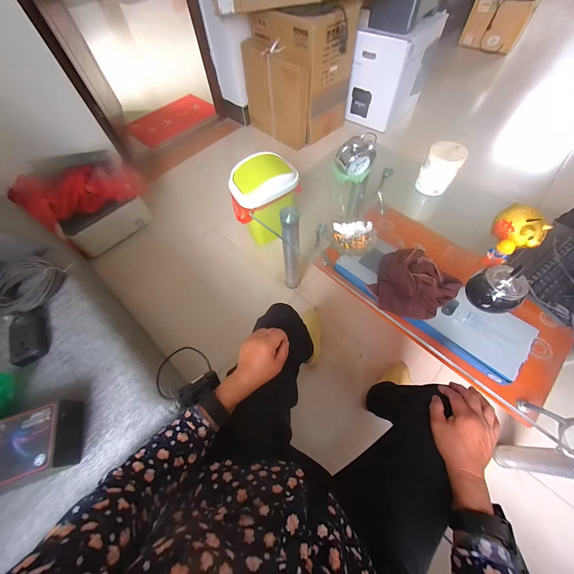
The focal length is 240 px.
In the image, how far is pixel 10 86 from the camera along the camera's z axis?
1077 millimetres

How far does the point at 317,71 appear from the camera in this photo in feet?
4.870

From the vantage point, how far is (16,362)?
23.01 inches

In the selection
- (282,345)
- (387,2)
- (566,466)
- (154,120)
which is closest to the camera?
(282,345)

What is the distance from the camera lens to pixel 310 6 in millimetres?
1460

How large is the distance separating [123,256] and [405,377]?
159.8 cm

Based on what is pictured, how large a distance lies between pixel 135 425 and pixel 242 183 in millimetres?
879

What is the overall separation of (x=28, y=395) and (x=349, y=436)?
934mm

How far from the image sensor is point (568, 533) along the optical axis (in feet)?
2.387

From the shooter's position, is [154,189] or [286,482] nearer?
[286,482]

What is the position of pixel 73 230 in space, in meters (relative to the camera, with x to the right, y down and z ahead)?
(-1.099, -0.292, 1.262)

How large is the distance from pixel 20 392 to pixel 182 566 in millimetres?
651

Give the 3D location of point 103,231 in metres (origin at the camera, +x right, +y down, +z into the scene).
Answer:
(-1.005, -0.305, 1.344)

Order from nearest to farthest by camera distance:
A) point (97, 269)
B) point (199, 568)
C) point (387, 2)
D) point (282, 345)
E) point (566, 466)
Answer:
1. point (199, 568)
2. point (282, 345)
3. point (566, 466)
4. point (97, 269)
5. point (387, 2)

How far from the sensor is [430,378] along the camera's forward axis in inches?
36.71

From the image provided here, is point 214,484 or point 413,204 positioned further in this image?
point 413,204

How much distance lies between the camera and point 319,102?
163.8 cm

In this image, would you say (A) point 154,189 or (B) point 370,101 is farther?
(B) point 370,101

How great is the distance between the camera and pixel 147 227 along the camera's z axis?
1.488 m

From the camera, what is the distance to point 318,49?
140.4 centimetres

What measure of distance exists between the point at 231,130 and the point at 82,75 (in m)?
1.001

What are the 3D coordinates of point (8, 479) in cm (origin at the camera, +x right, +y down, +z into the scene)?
(-48.0, 33.2, 42.2)

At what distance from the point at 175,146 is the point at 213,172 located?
0.433m
